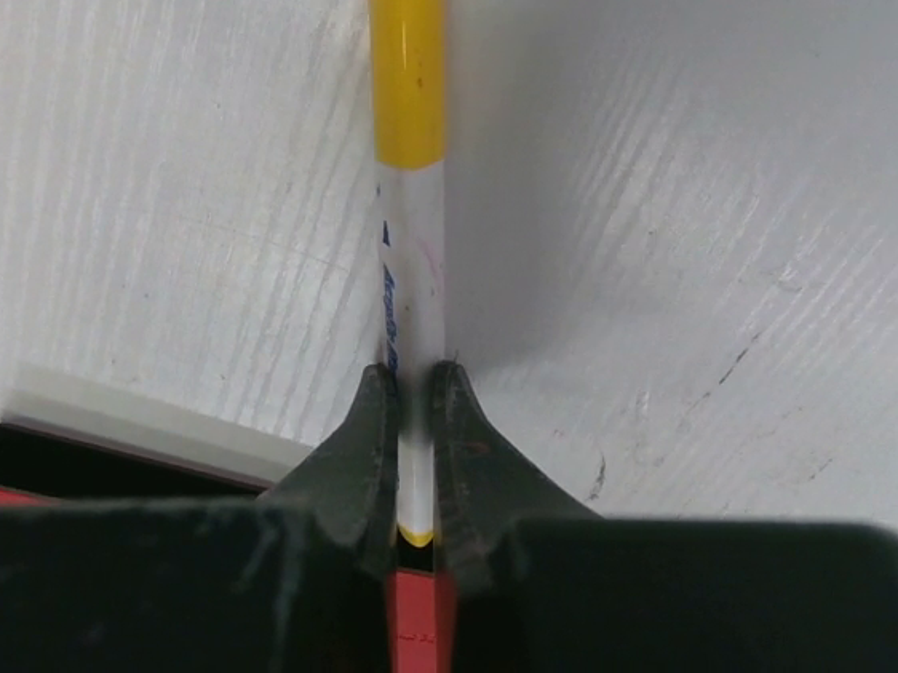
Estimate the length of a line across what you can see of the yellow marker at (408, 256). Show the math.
Physical size: about 1.2 cm
Endpoints: (381, 257), (443, 256)
Size in the image = sqrt((443 - 381)^2 + (257 - 256)^2) = 62 px
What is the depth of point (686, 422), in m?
0.151
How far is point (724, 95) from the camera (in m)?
0.119
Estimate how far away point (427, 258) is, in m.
0.132
